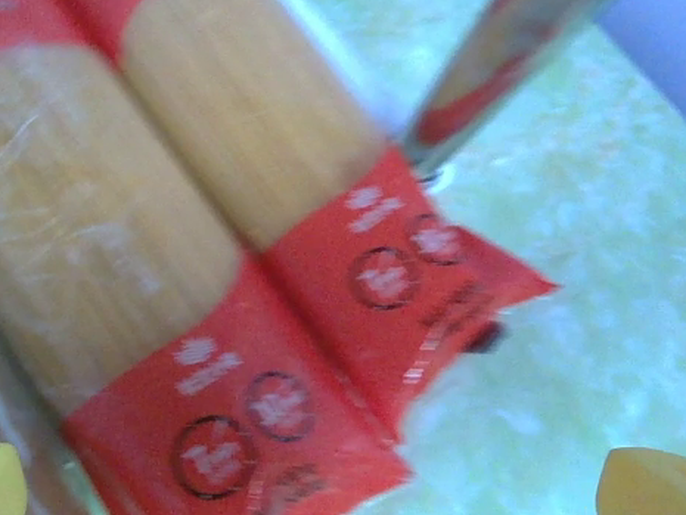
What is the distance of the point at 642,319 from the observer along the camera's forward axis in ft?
1.23

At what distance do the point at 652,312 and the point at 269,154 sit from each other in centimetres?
29.5

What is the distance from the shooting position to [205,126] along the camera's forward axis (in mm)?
205

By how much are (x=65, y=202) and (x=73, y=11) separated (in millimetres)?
96

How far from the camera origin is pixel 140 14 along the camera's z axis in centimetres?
21.4

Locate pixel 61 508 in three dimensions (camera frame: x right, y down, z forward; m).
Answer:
(-0.070, 0.063, 0.139)

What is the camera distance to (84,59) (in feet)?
0.65

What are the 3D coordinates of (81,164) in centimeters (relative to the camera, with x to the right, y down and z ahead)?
(-8.1, -2.9, 17.4)

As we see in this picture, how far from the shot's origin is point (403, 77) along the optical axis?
0.39 metres

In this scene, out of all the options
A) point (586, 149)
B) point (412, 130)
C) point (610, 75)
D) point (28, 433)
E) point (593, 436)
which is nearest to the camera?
point (28, 433)

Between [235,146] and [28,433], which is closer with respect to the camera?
[28,433]

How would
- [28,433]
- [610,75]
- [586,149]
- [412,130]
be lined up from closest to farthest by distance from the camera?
[28,433], [412,130], [586,149], [610,75]

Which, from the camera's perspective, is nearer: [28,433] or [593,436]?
[28,433]

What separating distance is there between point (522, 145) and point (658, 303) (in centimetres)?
13.6

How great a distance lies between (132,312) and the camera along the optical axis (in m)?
0.16

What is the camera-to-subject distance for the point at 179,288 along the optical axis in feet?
0.55

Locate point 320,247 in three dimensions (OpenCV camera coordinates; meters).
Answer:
(-0.008, -0.003, 0.195)

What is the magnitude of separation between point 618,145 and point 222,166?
0.35 m

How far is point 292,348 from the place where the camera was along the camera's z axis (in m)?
0.18

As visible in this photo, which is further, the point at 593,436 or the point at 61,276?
the point at 593,436

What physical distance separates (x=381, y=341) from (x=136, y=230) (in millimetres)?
85

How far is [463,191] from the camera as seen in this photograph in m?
0.37

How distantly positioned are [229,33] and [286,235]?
8.6 centimetres
